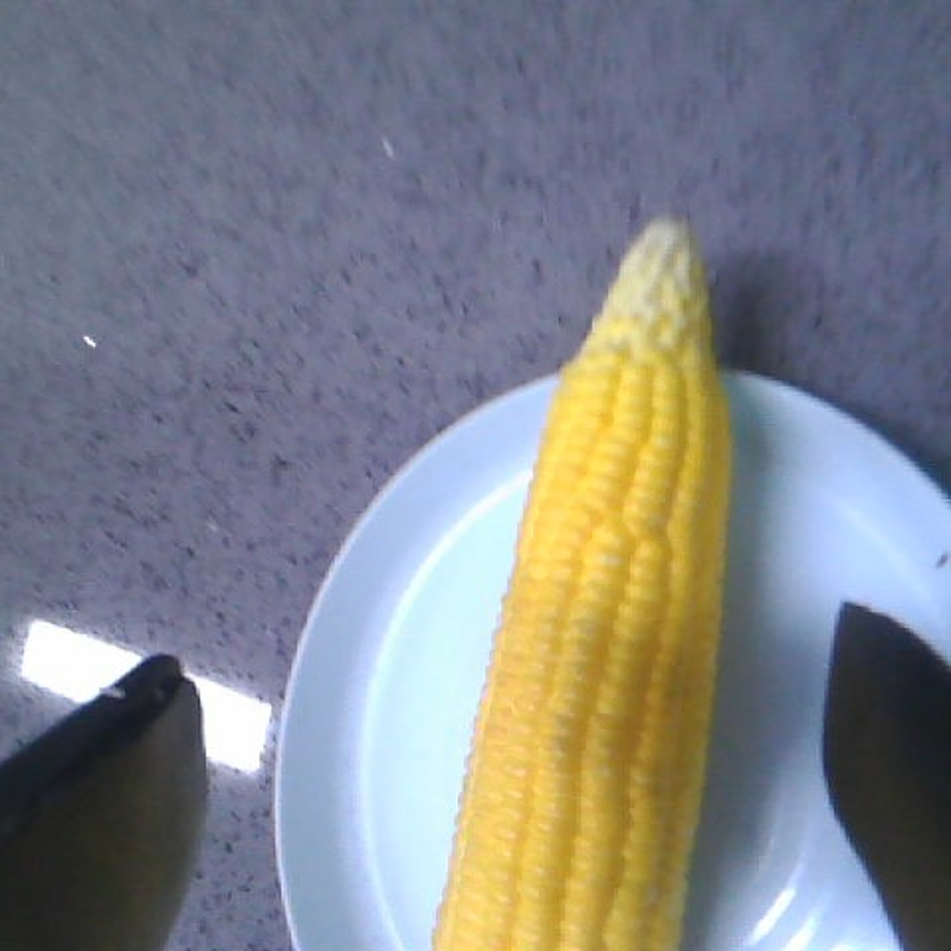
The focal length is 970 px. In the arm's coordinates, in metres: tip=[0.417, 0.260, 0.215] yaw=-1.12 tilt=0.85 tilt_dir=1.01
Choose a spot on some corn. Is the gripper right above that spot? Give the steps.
Corn: at (579, 803)
Going straight down, the gripper lands at: (806, 748)
Gap right in the image ≈ -0.030 m
Gap up in the image ≈ -0.010 m
Image right, in the arm's axes = (cos(yaw), sin(yaw)) = (cos(-1.12), sin(-1.12)) = (0.436, -0.900)
Image up, in the arm's axes = (-sin(yaw), cos(yaw)) = (0.900, 0.436)
Move = gap right × image right + gap up × image up = -0.030 × (0.436, -0.900) + (-0.010) × (0.900, 0.436) = (-0.022, 0.023) m
Goal = tip + move = (0.417, 0.260) + (-0.022, 0.023) = (0.395, 0.283) m
Distance to move = √((-0.022)² + 0.023²) = 0.032 m
Lined up (within 0.02 m)? 0.032 ≥ 0.02, so no
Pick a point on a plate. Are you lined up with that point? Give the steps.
Plate: at (839, 524)
Going straight down, the gripper lands at: (806, 748)
Gap right in the image ≈ 0.014 m
Gap up in the image ≈ 0.045 m
Image right, in the arm's axes = (cos(yaw), sin(yaw)) = (cos(-1.12), sin(-1.12)) = (0.436, -0.900)
Image up, in the arm's axes = (-sin(yaw), cos(yaw)) = (0.900, 0.436)
Move = gap right × image right + gap up × image up = 0.014 × (0.436, -0.900) + 0.045 × (0.900, 0.436) = (0.047, 0.007) m
Goal = tip + move = (0.417, 0.260) + (0.047, 0.007) = (0.464, 0.267) m
Distance to move = √(0.047² + 0.007²) = 0.048 m
Lined up (within 0.02 m)? 0.048 ≥ 0.02, so no
